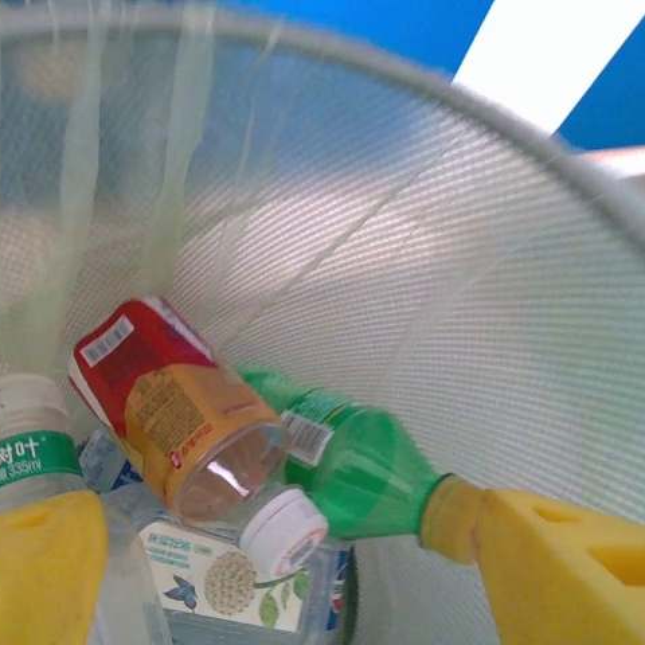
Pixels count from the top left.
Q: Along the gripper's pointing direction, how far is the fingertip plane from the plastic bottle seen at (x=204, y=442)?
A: 3.3 inches
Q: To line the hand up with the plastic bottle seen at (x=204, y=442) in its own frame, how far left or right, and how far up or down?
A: Left by 1.2 inches / down by 2.0 inches
